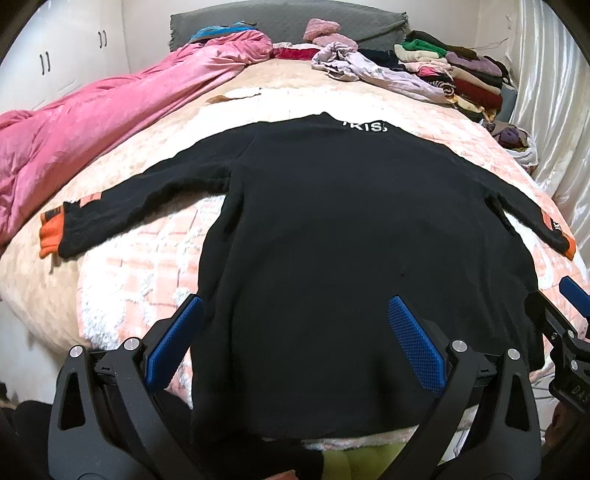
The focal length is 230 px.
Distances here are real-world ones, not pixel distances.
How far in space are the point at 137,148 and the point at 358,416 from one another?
1.804 ft

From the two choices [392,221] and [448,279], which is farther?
[392,221]

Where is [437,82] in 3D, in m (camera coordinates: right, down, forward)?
(1.041, -1.110, 1.121)

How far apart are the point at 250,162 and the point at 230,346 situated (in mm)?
214

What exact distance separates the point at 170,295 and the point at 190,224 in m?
0.083

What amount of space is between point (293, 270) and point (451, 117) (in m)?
0.837

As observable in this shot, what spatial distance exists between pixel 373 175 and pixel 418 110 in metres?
0.539

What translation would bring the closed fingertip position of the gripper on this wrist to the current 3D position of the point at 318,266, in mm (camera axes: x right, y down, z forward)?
(20, -9, 57)

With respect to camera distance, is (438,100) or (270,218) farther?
(438,100)

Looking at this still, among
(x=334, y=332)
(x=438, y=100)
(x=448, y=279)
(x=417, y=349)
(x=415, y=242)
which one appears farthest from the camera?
(x=438, y=100)

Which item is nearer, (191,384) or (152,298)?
(191,384)

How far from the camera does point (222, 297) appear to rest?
16.6 centimetres

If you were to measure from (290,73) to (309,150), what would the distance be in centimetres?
82.3

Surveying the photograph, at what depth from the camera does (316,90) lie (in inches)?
23.34

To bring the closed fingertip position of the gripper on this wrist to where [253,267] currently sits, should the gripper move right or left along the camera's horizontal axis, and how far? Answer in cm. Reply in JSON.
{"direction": "left", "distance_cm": 3.3}

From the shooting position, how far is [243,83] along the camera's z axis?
719 millimetres

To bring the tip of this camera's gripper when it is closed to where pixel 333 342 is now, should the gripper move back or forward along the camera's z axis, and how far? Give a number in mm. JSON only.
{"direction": "forward", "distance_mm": 20}

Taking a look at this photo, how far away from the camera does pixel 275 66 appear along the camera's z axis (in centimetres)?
100.1

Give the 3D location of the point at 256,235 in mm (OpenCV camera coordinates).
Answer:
(-34, 0, 205)

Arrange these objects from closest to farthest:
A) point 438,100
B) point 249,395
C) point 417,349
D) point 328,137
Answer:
point 417,349 → point 249,395 → point 328,137 → point 438,100

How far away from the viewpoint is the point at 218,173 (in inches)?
9.84

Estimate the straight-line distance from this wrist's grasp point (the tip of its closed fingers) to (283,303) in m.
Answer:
0.042

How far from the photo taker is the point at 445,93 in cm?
113.8

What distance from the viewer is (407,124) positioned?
0.448 meters

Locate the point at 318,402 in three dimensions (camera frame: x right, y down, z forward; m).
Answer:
(0.017, 0.114, 0.125)

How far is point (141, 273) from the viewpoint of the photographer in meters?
0.186

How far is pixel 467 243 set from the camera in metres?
0.210
